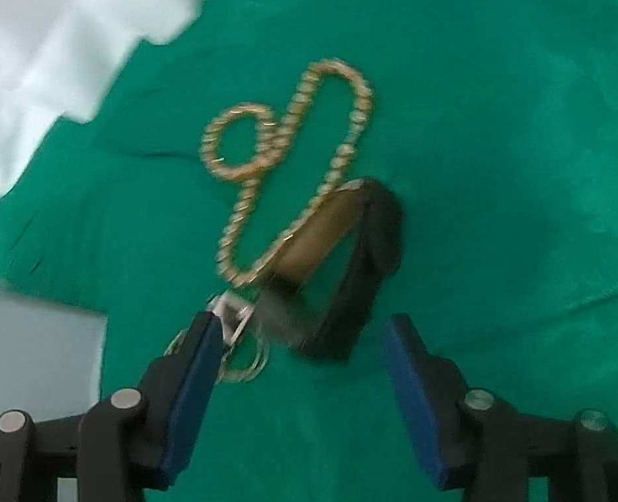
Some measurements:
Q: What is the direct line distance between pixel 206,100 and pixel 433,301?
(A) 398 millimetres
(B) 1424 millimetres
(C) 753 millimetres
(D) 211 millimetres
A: (D) 211 millimetres
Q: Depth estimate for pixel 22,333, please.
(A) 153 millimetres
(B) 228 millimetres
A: (B) 228 millimetres
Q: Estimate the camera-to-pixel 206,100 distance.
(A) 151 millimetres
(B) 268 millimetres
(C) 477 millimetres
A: (B) 268 millimetres
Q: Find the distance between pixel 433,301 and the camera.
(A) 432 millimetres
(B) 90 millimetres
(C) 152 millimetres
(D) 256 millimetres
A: (C) 152 millimetres
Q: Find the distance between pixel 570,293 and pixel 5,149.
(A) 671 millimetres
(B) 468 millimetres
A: (A) 671 millimetres
